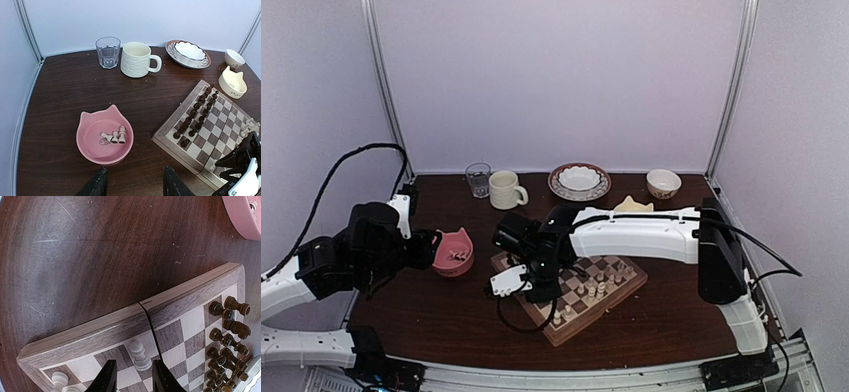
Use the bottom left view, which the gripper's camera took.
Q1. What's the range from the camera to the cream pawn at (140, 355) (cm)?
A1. 11.6 cm from the camera.

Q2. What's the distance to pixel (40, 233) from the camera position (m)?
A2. It's 0.097 m away.

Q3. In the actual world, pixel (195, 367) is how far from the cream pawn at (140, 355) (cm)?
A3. Close to 9.7 cm.

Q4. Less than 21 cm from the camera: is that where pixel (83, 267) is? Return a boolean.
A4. true

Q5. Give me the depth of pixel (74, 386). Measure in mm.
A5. Depth: 117 mm.

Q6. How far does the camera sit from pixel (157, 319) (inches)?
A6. Maybe 4.6 in.

